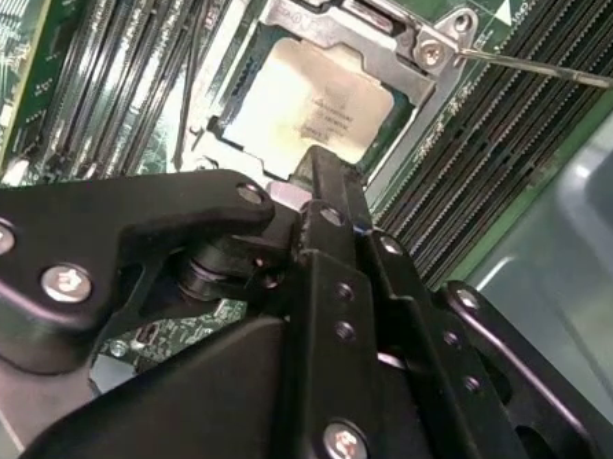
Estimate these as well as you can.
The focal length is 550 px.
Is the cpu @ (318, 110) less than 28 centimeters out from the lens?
yep

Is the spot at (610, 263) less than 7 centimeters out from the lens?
nope

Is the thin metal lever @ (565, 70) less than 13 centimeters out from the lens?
nope

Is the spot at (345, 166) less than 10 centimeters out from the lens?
nope

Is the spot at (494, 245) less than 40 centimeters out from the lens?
yep

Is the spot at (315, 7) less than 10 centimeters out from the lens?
nope

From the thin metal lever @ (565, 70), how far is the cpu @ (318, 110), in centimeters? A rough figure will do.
8 centimeters

